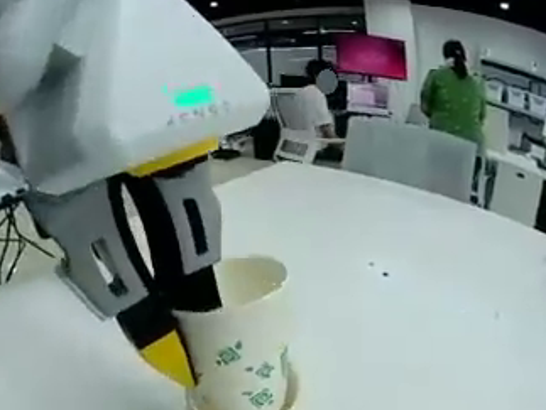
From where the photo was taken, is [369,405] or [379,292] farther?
[379,292]

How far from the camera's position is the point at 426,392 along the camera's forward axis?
321 millimetres

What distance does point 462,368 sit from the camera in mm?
356

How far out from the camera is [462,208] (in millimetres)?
949

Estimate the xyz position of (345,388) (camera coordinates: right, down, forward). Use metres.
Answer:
(0.084, 0.178, 0.323)

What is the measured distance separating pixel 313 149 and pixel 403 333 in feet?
6.493

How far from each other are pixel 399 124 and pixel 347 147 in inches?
8.04

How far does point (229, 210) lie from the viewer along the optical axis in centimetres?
79.3

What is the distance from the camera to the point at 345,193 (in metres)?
0.960

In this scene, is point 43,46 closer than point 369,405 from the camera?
Yes

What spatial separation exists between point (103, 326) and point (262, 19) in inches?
218.87

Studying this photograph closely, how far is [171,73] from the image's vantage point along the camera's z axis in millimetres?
83

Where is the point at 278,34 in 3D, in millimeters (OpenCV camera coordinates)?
(244, -2607, 5014)

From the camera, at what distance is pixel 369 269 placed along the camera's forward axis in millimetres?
567

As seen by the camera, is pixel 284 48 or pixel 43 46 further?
pixel 284 48

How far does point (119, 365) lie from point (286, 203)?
59.1cm

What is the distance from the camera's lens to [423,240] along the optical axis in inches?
27.47

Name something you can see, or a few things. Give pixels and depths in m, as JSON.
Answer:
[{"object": "table", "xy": [472, 343], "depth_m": 0.400}]
